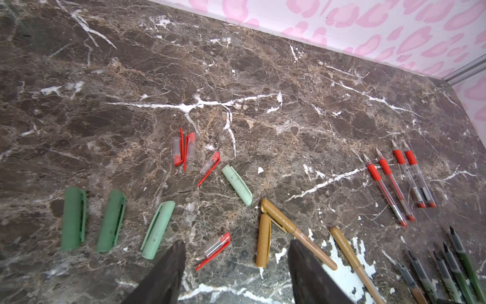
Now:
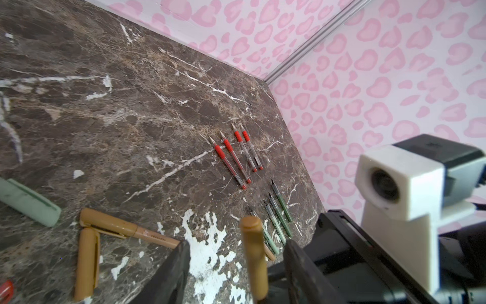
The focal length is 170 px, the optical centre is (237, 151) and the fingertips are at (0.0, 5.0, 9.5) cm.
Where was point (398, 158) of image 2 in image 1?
out of view
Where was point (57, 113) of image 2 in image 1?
[251, 123]
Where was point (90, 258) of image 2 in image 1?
[266, 238]
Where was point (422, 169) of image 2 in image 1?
out of view
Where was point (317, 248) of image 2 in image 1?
out of view
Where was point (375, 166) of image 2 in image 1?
out of view
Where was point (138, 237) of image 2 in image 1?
[294, 236]
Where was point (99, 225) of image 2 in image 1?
[271, 214]
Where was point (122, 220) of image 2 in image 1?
[285, 217]
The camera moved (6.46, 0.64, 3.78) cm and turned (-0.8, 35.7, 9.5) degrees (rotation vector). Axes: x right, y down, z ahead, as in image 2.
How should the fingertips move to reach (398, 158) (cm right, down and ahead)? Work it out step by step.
Match in image 1: out of view, so can't triangulate
Depth by eye ≈ 9.5 cm
Right of the camera = (x - centre x) · depth / focal length = (398 - 237) · 9.5 / 170 = 9.0 cm
Down from the camera = (y - centre y) · depth / focal length = (158 - 151) · 9.5 / 170 = 0.4 cm
Offset = (right, down, depth) - fingertips = (9.0, 0.4, 9.5) - (0.0, 5.0, 9.5) = (9.0, -4.6, 0.0) cm
Between the fingers? no
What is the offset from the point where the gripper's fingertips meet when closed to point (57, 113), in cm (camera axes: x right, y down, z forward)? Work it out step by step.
Match in image 1: (251, 123)
Lens distortion: small
Without the rotation = (251, 123) rotated by (0.8, -35.7, -9.5) degrees = (129, 123)
Parallax in x = 129 - 57 = 72 px
Pixels from centre = 129 - 237 = -108 px
Depth = (focal length · move right - pixels from centre · move ahead) / parallax = (170 · 6.46 - (-108) · 3.78) / 72 = (1098.2 - (-408.24)) / 72 = 1506.44 / 72 = 20.9 cm
Right of the camera ≈ -22.2 cm
Down from the camera ≈ -4.4 cm
Offset = (right, down, depth) - fingertips = (-22.2, -4.4, 20.9) - (0.0, 5.0, 9.5) = (-22.2, -9.4, 11.4) cm
Between the fingers? no
